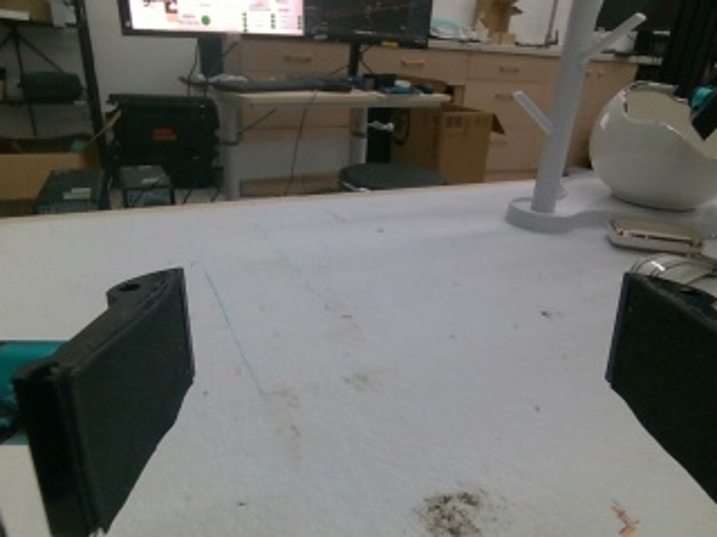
I'm wondering how far the point at (328, 466) is from the white stand at (561, 124). I need it in metres. Leave out the unit.
Answer:
0.350
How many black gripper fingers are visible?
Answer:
Two
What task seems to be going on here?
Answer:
Unclear; the open gripper is over a table, holding nothing
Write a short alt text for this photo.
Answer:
A robot gripper's view over a smudged white tabletop, with a white branched stand and a rounded white pot at the right and a cluttered workspace behind.
Range to the white stand at (561, 124) (metres)? Leave out the unit.
Answer:
0.406
